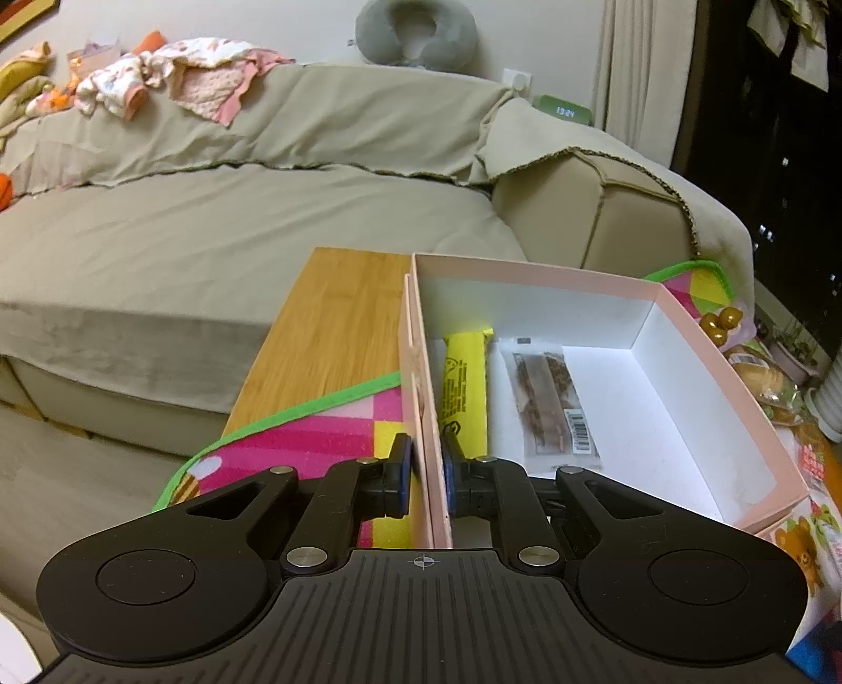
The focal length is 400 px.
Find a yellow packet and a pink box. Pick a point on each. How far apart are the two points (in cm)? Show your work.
Yellow packet: at (463, 414), depth ≈ 20.5 cm
Pink box: at (677, 426), depth ≈ 21.7 cm
Gap across the image ≈ 14.7 cm
Depth gap = 21.7 - 20.5 = 1.2 cm
Distance = √(gap across the image² + depth gap²) = √(14.7² + 1.2²) = 14.7 cm
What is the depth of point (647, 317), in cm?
25.8
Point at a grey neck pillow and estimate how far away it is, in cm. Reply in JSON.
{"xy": [451, 46], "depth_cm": 78.6}
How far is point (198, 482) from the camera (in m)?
0.16
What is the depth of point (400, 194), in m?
0.72
